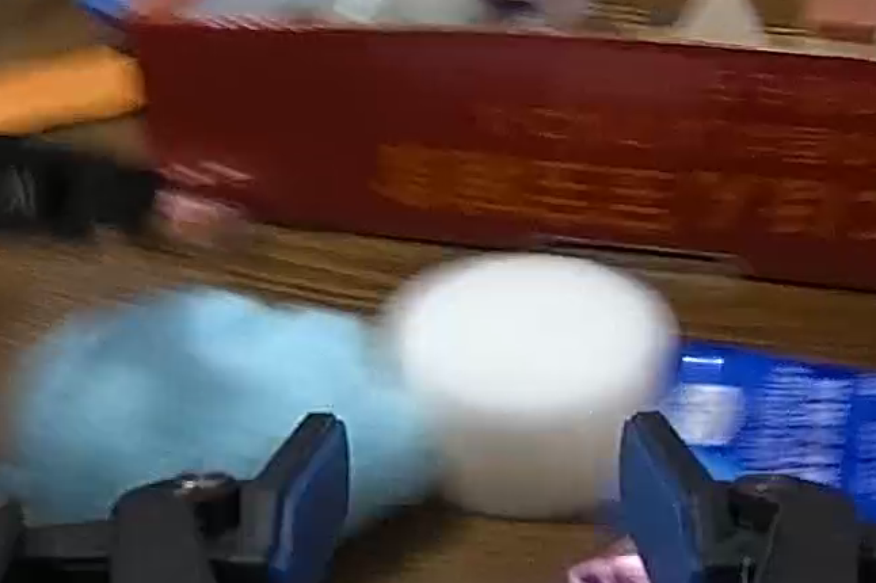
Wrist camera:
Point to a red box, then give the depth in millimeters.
(677,159), 269 millimeters
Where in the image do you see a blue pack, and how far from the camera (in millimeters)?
(840,430), 187 millimeters
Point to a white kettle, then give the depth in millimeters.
no white kettle visible
